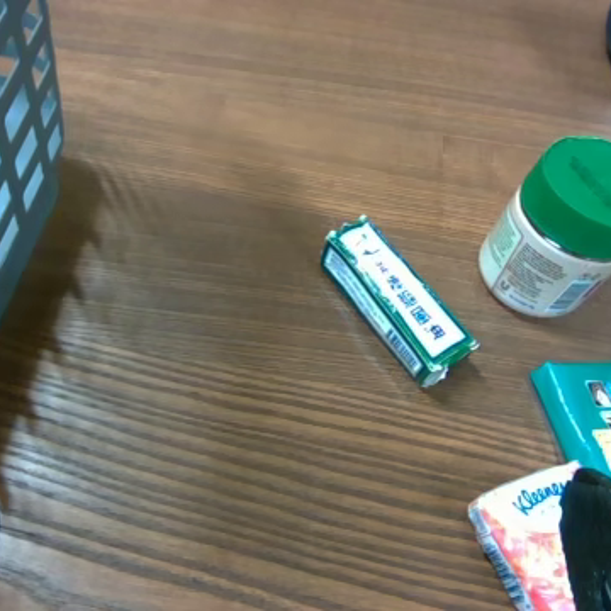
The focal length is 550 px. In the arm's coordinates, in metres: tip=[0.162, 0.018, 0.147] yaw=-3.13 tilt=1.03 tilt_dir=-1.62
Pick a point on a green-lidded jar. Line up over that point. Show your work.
Green-lidded jar: at (572, 224)
Going straight down, the gripper lands at: (240, 595)
Offset right in the image ≈ 0.150 m
Offset up in the image ≈ 0.154 m
Image right, in the arm's axes = (cos(yaw), sin(yaw)) = (cos(-3.13), sin(-3.13)) = (-1.000, -0.012)
Image up, in the arm's axes = (-sin(yaw), cos(yaw)) = (0.012, -1.000)
Move = offset right · image right + offset up · image up = 0.150 · (-1.000, -0.012) + 0.154 · (0.012, -1.000) = (-0.148, -0.156) m
New position = tip + move = (0.162, 0.018) + (-0.148, -0.156) = (0.014, -0.138) m
Length of the move = √((-0.148)² + (-0.156)²) = 0.215 m
Lined up before moving (within 0.02 m)? 0.215 ≥ 0.02, so no
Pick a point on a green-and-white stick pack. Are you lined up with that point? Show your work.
Green-and-white stick pack: at (399, 302)
Going straight down, the gripper lands at: (240, 595)
Offset right in the image ≈ 0.076 m
Offset up in the image ≈ 0.135 m
Image right, in the arm's axes = (cos(yaw), sin(yaw)) = (cos(-3.13), sin(-3.13)) = (-1.000, -0.012)
Image up, in the arm's axes = (-sin(yaw), cos(yaw)) = (0.012, -1.000)
Move = offset right · image right + offset up · image up = 0.076 · (-1.000, -0.012) + 0.135 · (0.012, -1.000) = (-0.074, -0.136) m
New position = tip + move = (0.162, 0.018) + (-0.074, -0.136) = (0.088, -0.118) m
Length of the move = √((-0.074)² + (-0.136)²) = 0.155 m
Lined up (within 0.02 m)? 0.155 ≥ 0.02, so no
